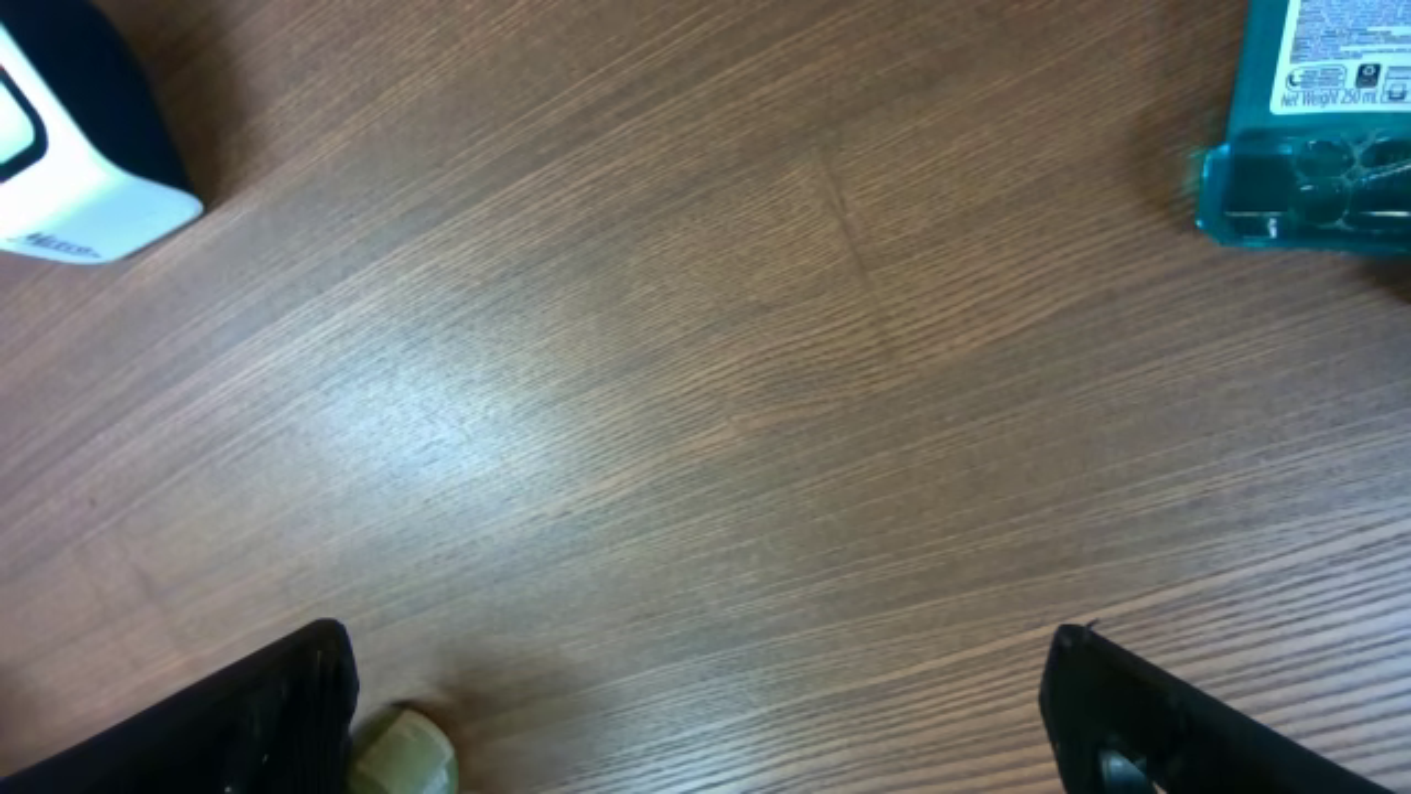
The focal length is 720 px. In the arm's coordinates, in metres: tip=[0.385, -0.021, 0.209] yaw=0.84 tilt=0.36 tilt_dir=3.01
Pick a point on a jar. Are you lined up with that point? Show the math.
Jar: at (402, 757)
Where the gripper would land: (809, 409)
Error right in the picture: about -0.189 m
Error up in the picture: about -0.174 m
Picture right, in the arm's axes = (cos(yaw), sin(yaw)) = (cos(0.84), sin(0.84)) = (0.667, 0.745)
Picture up, in the arm's axes = (-sin(yaw), cos(yaw)) = (-0.745, 0.667)
Move = error right * picture right + error up * picture up = -0.189 * (0.667, 0.745) + (-0.174) * (-0.745, 0.667) = (0.004, -0.257) m
Goal = tip + move = (0.385, -0.021) + (0.004, -0.257) = (0.389, -0.278) m
Distance to move = sqrt(0.004^2 + (-0.257)^2) = 0.257 m
Lined up (within 0.02 m)? 0.257 >= 0.02, so no
